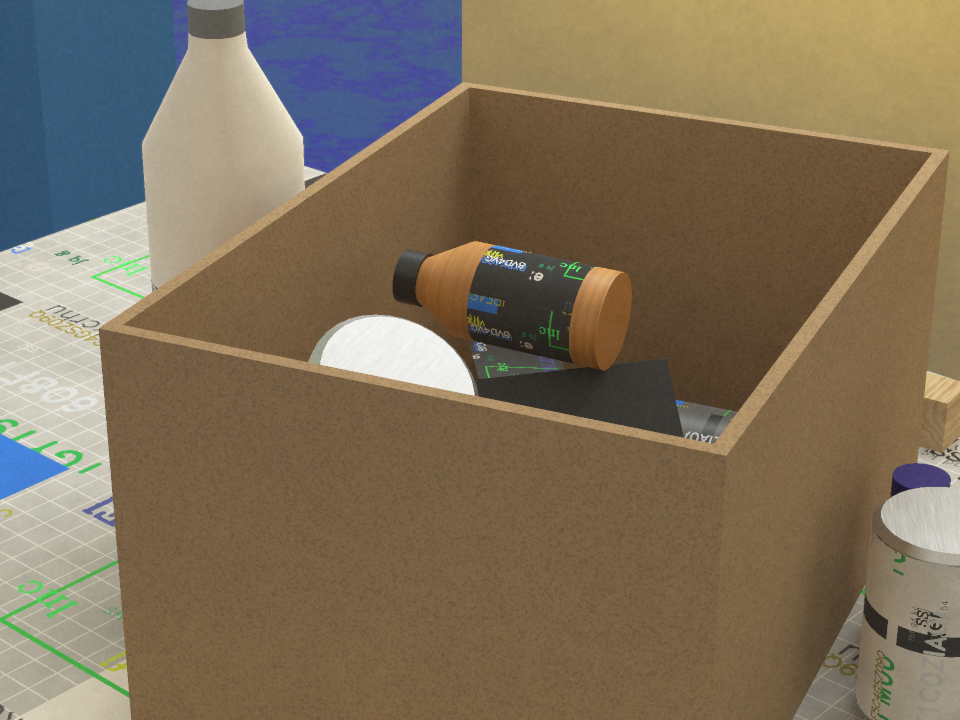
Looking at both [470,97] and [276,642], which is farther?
[470,97]

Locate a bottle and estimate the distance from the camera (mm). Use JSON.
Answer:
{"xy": [520, 301], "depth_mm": 1101}

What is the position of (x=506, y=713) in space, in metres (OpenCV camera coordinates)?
(0.012, 0.160, 0.949)

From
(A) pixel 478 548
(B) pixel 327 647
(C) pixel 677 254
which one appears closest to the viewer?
(A) pixel 478 548

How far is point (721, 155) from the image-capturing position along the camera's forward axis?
122.8 cm

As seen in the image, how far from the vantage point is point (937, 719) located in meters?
1.03

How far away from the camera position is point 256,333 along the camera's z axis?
1.08 meters

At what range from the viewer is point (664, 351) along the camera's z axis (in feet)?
4.25

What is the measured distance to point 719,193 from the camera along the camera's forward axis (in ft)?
4.06

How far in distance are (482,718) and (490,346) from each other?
0.37m

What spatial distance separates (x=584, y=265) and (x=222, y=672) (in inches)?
11.28

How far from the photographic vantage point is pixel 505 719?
950 mm

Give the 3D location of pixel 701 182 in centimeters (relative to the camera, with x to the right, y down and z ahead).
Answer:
(13.1, -10.5, 124.0)

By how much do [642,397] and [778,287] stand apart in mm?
174

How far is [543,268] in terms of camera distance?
110.6 centimetres

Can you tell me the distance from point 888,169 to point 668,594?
0.40m

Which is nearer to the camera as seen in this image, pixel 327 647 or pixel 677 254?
pixel 327 647

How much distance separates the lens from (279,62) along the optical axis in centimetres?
423.9
